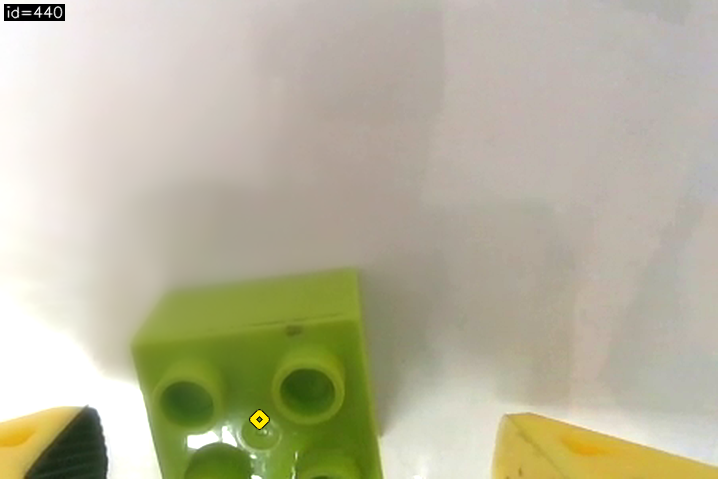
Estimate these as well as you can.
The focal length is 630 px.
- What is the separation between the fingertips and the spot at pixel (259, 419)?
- 0.5 inches.
